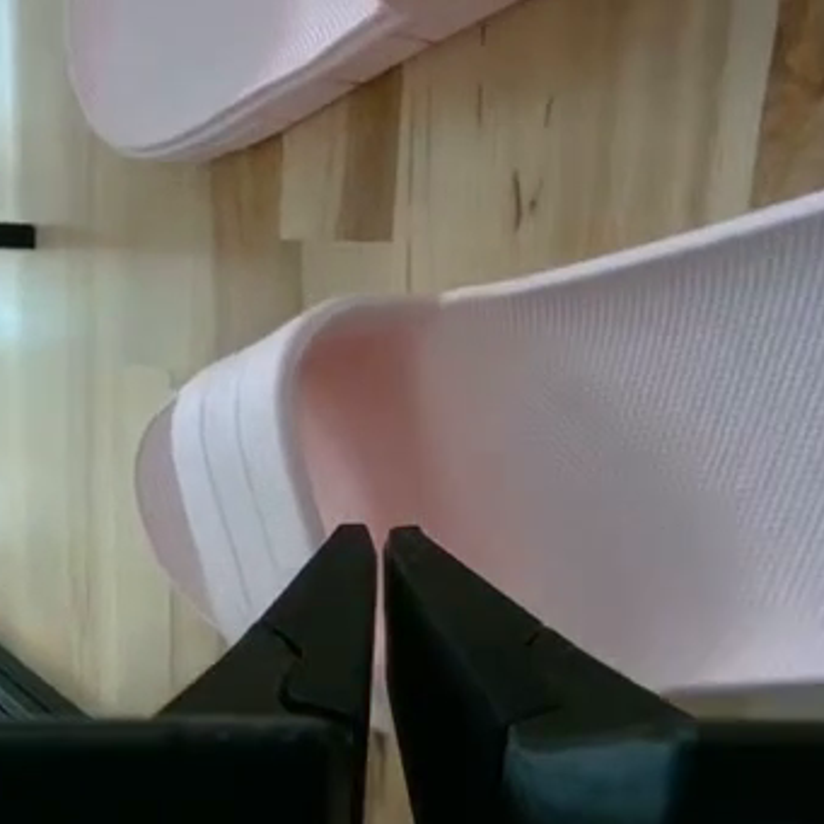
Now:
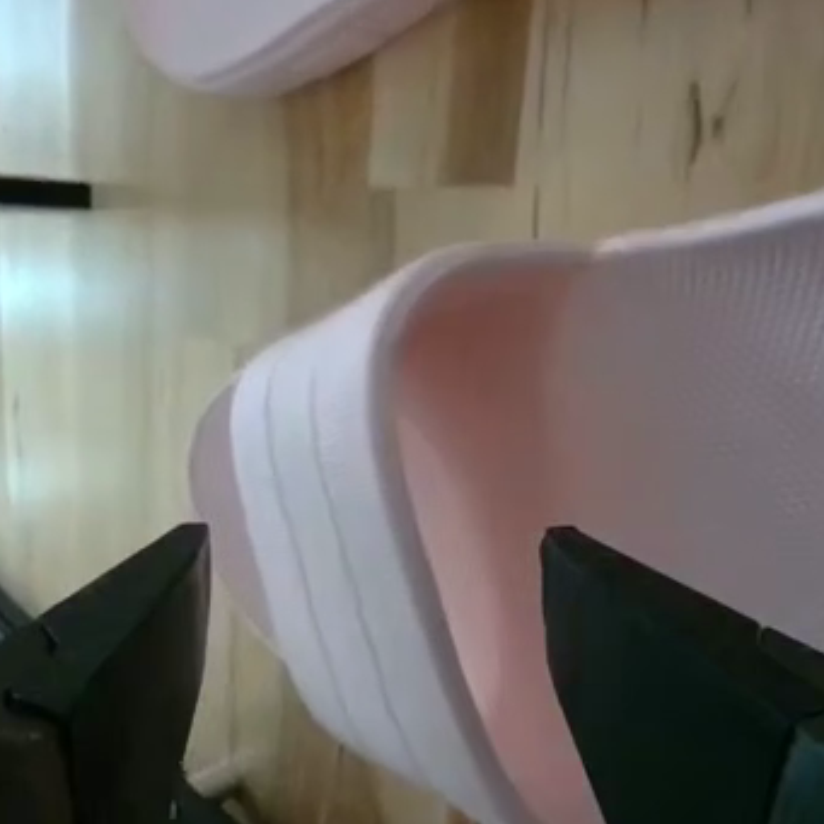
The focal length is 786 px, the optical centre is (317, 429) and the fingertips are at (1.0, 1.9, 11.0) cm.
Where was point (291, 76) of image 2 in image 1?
[214, 149]
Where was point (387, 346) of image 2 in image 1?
[291, 376]
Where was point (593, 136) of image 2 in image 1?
[447, 209]
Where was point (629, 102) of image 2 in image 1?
[472, 185]
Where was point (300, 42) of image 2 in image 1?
[221, 127]
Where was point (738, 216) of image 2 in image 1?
[543, 274]
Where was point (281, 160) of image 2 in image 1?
[207, 213]
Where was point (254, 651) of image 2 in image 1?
[195, 626]
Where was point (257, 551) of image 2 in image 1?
[198, 542]
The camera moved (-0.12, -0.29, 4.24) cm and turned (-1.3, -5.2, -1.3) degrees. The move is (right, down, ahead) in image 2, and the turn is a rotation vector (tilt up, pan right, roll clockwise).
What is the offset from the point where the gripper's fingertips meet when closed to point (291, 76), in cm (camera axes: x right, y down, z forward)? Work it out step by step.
Match in image 1: (214, 149)
Lens distortion: small
With the camera's turn undone = (214, 149) rotated by (1.3, 5.2, 1.3) degrees = (292, 129)
Shift in y = 129 - 76 = 53 px
Pixels from centre = 129 - 429 = -300 px
Depth = (focal length × move down - pixels from centre × move ahead) / shift = (786 × (-0.29) - (-300) × 4.24) / 53 = (-227.94 - (-1272)) / 53 = 1044.06 / 53 = 19.7 cm
Right of the camera = (x - centre x) × depth / focal length = (291 - 317) × 19.7 / 786 = -0.7 cm
Down from the camera = (y - centre y) × depth / focal length = (76 - 429) × 19.7 / 786 = -8.8 cm
Offset = (right, down, depth) - fingertips = (-0.7, -8.8, 19.7) - (1.0, 1.9, 11.0) = (-1.7, -10.7, 8.7) cm
Is that point where the fingertips would close? no
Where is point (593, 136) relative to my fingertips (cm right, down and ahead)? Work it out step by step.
Match in image 1: (447, 209)
Lens distortion: small
With the camera's turn undone = (447, 209) rotated by (1.3, 5.2, 1.3) degrees = (528, 189)
Shift in x = 528 - 593 = -65 px
Pixels from centre = 528 - 317 = 211 px
Depth = (focal length × move right - pixels from centre × move ahead) / shift = (786 × (-0.12) - 211 × 4.24) / (-65) = (-94.32 - 894.64) / (-65) = -988.96 / (-65) = 15.2 cm
Right of the camera = (x - centre x) × depth / focal length = (593 - 317) × 15.2 / 786 = 5.3 cm
Down from the camera = (y - centre y) × depth / focal length = (136 - 429) × 15.2 / 786 = -5.7 cm
Offset = (right, down, depth) - fingertips = (5.3, -5.7, 15.2) - (1.0, 1.9, 11.0) = (4.3, -7.6, 4.2) cm
Is that point where the fingertips would close? no
